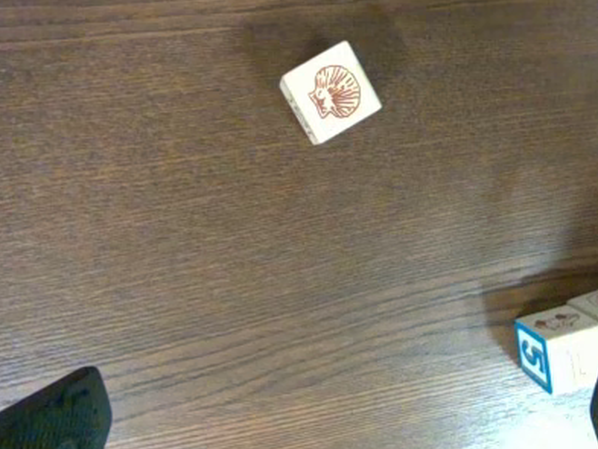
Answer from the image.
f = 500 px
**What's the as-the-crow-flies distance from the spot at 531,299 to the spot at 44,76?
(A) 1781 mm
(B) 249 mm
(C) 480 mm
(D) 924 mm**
(B)

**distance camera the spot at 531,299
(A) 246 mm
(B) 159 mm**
(A)

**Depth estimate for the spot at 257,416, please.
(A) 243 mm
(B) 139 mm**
(A)

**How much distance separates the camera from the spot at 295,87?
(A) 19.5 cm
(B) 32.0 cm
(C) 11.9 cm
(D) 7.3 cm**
(A)

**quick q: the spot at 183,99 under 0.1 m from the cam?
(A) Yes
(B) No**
(B)

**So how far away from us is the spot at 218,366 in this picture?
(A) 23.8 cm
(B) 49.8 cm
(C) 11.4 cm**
(A)

